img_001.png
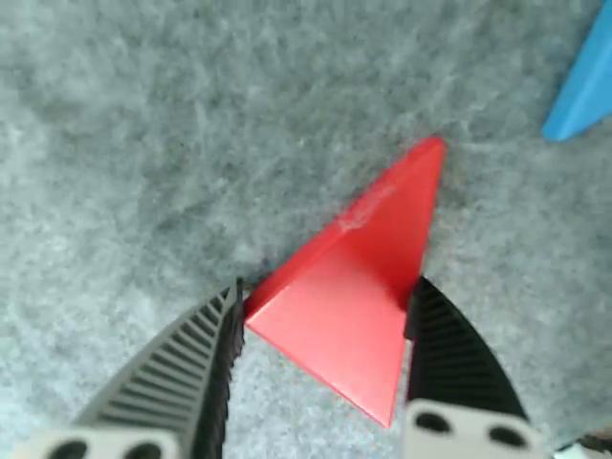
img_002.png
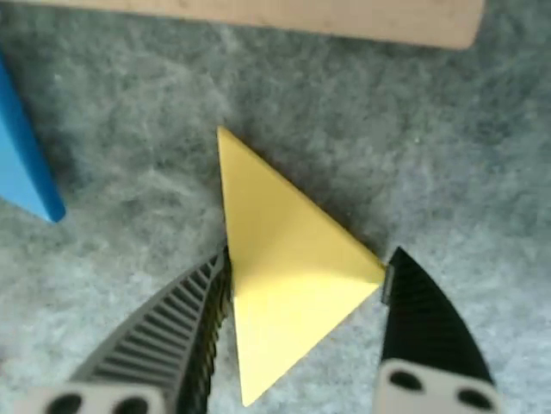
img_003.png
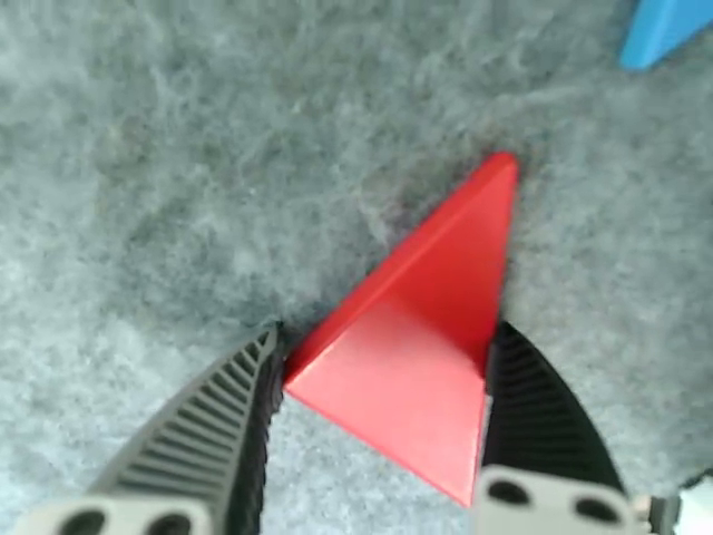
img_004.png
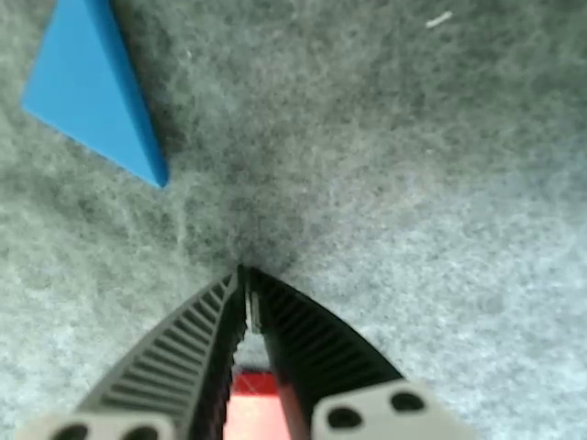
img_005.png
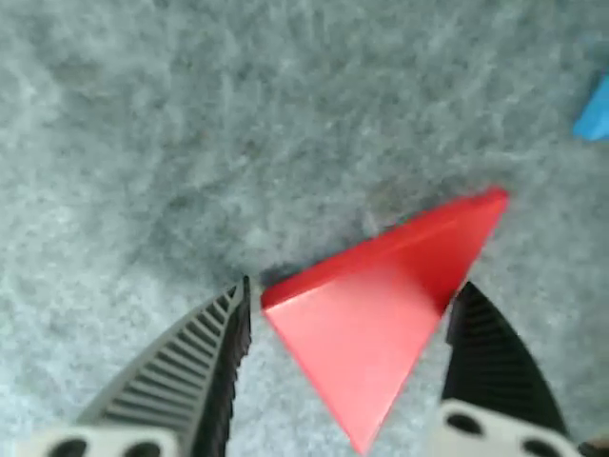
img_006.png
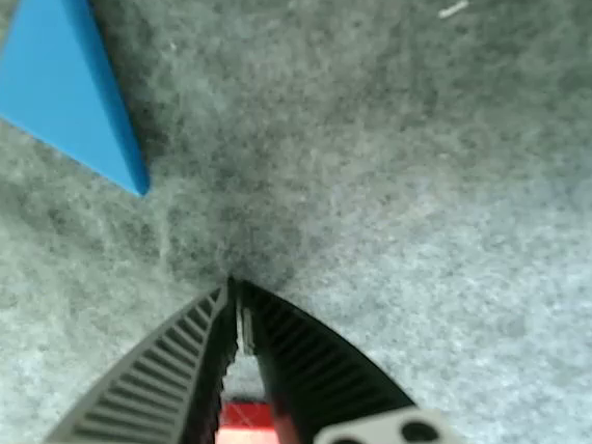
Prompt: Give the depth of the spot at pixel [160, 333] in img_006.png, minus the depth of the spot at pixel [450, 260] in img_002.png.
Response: -28 mm

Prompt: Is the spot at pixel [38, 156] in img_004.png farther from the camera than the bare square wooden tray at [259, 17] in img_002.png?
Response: yes

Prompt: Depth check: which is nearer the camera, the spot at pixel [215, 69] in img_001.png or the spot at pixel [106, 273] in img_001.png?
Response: the spot at pixel [215, 69] in img_001.png

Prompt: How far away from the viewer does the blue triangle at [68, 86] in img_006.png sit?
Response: roughly 85 mm

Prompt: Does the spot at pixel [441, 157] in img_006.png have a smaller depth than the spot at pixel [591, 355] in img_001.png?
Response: yes

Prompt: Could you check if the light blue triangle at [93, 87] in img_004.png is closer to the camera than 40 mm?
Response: no

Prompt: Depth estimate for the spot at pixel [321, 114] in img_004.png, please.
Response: roughly 95 mm

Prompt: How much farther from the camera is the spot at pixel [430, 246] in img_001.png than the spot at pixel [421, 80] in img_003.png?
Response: 26 mm

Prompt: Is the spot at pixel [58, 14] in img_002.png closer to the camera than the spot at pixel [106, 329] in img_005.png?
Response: yes

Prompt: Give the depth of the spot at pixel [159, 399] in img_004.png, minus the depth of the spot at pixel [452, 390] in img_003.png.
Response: -31 mm

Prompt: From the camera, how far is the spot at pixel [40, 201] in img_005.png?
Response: roughly 97 mm

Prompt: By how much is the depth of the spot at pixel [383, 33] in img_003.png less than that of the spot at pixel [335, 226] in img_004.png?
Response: 24 mm

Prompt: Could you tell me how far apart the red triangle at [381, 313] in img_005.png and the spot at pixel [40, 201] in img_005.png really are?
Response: roughly 84 mm

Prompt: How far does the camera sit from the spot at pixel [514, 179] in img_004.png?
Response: roughly 97 mm

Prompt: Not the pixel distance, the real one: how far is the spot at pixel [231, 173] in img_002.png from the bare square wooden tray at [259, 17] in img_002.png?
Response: roughly 37 mm

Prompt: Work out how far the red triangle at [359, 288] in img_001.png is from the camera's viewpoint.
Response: roughly 107 mm

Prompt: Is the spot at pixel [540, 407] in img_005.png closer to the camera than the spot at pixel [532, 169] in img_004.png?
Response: yes

